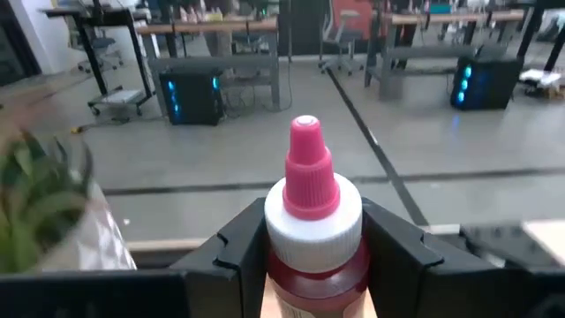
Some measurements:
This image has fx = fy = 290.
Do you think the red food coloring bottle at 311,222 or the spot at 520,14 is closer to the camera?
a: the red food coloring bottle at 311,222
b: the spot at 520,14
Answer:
a
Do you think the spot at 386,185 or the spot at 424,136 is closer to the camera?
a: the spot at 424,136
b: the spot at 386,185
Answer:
b
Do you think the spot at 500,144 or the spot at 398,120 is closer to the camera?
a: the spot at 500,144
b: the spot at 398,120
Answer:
a
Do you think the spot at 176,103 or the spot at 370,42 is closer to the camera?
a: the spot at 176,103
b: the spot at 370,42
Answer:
a
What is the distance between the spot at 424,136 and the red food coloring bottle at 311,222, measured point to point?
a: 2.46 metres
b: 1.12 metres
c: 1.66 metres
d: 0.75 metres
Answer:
a
